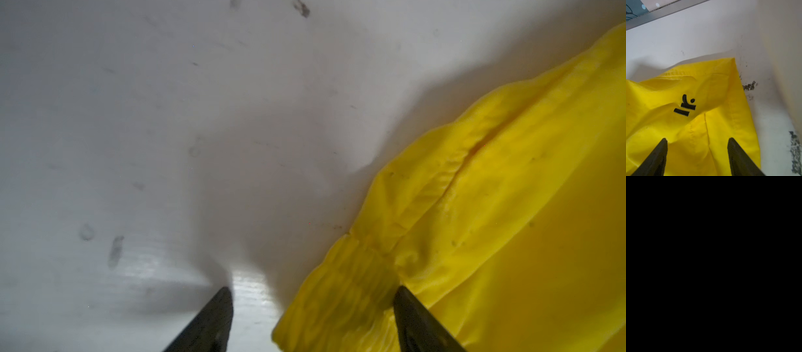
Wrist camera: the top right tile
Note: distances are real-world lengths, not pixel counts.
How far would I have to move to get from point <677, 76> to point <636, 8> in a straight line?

193 mm.

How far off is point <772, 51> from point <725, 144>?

132 mm.

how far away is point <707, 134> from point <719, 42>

131 mm.

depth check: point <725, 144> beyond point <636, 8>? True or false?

False.

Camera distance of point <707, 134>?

142 mm.

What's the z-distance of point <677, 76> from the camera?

144 mm.

